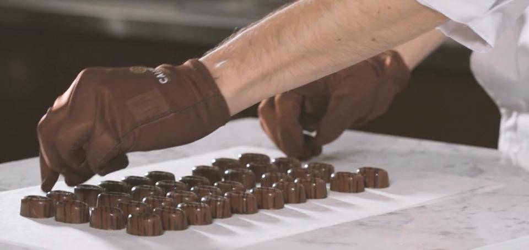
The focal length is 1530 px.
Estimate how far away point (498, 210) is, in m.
1.42
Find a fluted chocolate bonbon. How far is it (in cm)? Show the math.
Location: (346, 182)
Endpoints: (330, 180), (363, 184)
Size in pixels = √((363 - 330)² + (184 - 180)²) = 33 px
Actual size ≈ 3.2 cm
Depth = focal length · actual size / size in pixels = 1530 · 3.2 / 33 = 148.4 cm
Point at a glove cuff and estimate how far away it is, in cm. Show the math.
Location: (212, 95)
Endpoints: (194, 59), (224, 124)
Size in pixels = √((224 - 194)² + (124 - 59)²) = 72 px
Actual size ≈ 6.6 cm
Depth = focal length · actual size / size in pixels = 1530 · 6.6 / 72 = 140.2 cm
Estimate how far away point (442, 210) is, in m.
1.42
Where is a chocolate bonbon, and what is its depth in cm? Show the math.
Location: (144, 224)
Endpoints: (127, 223), (163, 227)
Size in pixels = √((163 - 127)² + (227 - 223)²) = 36 px
Actual size ≈ 3.1 cm
Depth = focal length · actual size / size in pixels = 1530 · 3.1 / 36 = 131.8 cm
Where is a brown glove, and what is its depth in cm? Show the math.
Location: (125, 118)
Endpoints: (41, 147), (216, 86)
Size in pixels = √((216 - 41)² + (147 - 86)²) = 185 px
Actual size ≈ 16.8 cm
Depth = focal length · actual size / size in pixels = 1530 · 16.8 / 185 = 138.9 cm
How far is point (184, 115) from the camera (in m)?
1.39
